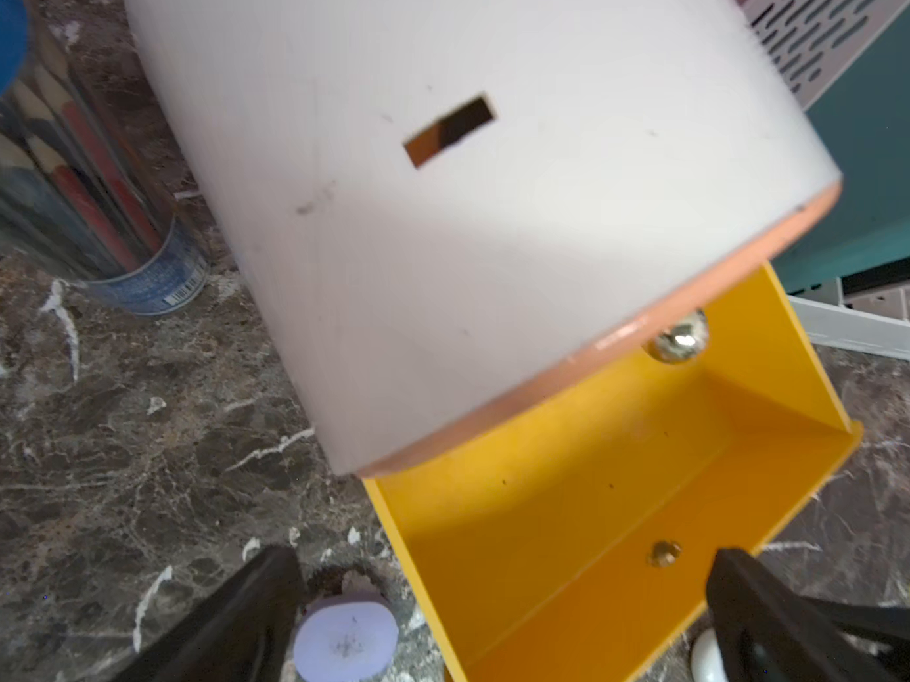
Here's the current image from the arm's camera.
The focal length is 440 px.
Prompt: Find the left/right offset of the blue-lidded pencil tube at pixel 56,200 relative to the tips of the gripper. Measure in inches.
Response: 6.2 inches left

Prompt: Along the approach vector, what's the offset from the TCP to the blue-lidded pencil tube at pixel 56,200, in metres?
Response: 0.095 metres

